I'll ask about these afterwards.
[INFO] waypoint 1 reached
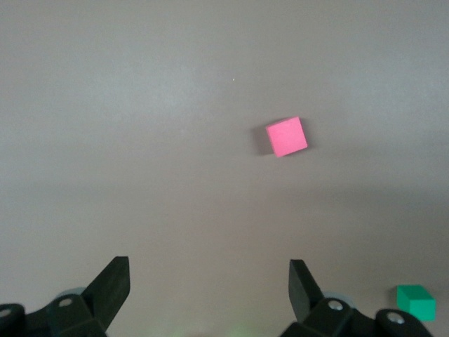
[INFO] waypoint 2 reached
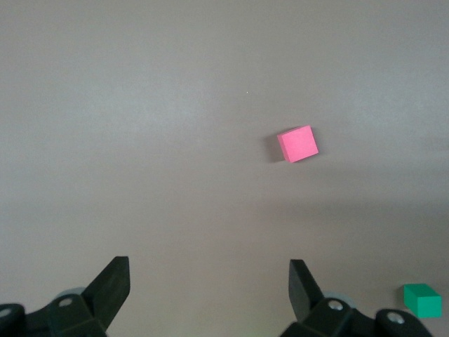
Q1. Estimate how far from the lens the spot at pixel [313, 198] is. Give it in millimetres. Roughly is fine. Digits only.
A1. 616

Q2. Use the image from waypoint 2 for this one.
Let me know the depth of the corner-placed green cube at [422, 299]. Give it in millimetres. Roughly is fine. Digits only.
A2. 585

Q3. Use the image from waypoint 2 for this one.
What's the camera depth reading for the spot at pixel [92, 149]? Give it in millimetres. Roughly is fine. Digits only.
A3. 622

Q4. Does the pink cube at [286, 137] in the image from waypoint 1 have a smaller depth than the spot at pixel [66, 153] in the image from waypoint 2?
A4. Yes

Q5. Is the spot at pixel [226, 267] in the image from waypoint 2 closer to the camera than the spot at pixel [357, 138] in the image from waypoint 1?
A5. No

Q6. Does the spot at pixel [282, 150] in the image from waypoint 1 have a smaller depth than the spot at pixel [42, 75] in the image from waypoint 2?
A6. Yes

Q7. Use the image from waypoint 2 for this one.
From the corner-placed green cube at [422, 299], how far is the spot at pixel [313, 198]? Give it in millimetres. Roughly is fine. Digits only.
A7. 317

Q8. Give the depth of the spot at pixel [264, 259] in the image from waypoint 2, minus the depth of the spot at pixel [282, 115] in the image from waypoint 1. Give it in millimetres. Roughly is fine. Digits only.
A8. 90

